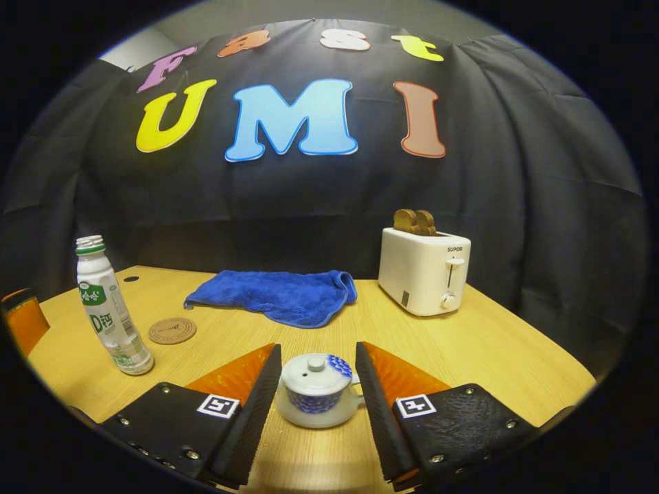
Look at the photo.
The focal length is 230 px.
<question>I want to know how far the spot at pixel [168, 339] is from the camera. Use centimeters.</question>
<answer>23.5 cm</answer>
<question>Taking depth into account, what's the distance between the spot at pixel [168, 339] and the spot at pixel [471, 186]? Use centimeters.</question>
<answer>86.4 cm</answer>
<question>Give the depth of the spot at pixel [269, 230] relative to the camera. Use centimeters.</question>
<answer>54.4 cm</answer>
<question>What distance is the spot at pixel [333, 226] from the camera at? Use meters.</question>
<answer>0.560 m</answer>
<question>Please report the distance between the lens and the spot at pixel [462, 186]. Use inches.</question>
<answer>23.0 in</answer>
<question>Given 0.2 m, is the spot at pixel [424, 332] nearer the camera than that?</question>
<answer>No</answer>
